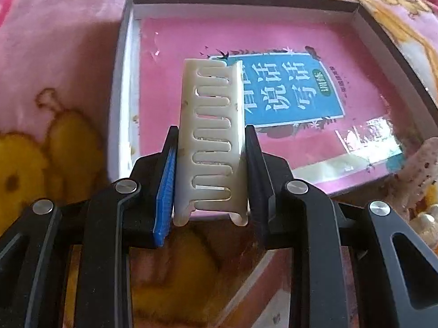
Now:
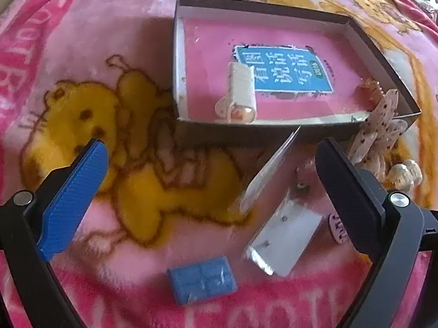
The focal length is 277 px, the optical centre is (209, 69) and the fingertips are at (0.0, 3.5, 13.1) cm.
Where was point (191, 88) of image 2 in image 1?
[146, 133]
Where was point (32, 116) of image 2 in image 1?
out of view
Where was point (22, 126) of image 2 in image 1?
out of view
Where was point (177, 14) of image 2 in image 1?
[130, 18]
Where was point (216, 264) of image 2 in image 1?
out of view
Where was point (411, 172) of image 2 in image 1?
out of view
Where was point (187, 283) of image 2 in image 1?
out of view
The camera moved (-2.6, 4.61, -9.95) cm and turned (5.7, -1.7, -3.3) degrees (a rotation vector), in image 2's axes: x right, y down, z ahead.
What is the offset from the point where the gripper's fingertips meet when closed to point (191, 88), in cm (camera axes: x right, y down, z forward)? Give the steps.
Same point in image 1: (146, 133)
Lens distortion: small
Without the rotation = (146, 133) rotated by (-5.7, 1.7, 3.3) degrees = (149, 159)
Shift in y = 159 - 88 = 71 px
Pixels from centre = 159 - 69 = 90 px
Depth = (focal length × move down - pixels from centre × move ahead) / shift = (277 × 4.61 - 90 × (-9.95)) / 71 = (1276.97 - (-895.5)) / 71 = 2172.47 / 71 = 30.6 cm
Right of the camera = (x - centre x) × depth / focal length = (191 - 209) × 30.6 / 277 = -2.0 cm
Down from the camera = (y - centre y) × depth / focal length = (88 - 69) × 30.6 / 277 = 2.1 cm
Offset = (right, down, depth) - fingertips = (-2.0, 2.1, 30.6) - (0.0, 3.5, 13.1) = (-2.0, -1.4, 17.5) cm
Between the fingers? no
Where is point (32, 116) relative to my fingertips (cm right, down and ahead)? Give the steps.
Same point in image 1: out of view, so can't triangulate
Depth ≈ 23.6 cm
Right of the camera ≈ -17.9 cm
Down from the camera ≈ 4.8 cm
Offset = (right, down, depth) - fingertips = (-17.9, 4.8, 23.6) - (0.0, 3.5, 13.1) = (-17.9, 1.3, 10.5) cm
Between the fingers? no
